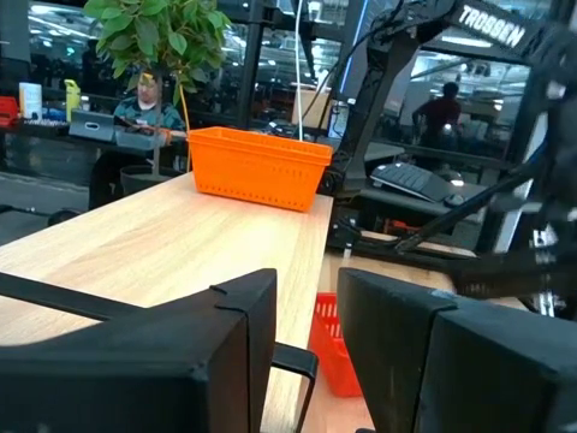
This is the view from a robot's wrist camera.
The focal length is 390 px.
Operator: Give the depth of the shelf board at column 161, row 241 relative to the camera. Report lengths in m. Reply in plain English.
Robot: Relative to the camera, the shelf board at column 161, row 241 sits at a depth of 0.285 m.
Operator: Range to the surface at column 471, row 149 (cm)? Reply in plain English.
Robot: The range from the camera to the surface at column 471, row 149 is 278.3 cm.
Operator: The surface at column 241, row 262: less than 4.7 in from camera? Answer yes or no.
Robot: No
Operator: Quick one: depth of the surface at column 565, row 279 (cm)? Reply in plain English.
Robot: The range from the camera to the surface at column 565, row 279 is 49.4 cm.
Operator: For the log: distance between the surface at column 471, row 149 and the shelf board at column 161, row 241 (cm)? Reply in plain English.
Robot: The surface at column 471, row 149 and the shelf board at column 161, row 241 sit about 289.4 cm from each other.
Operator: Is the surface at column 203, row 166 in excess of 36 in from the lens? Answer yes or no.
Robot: No
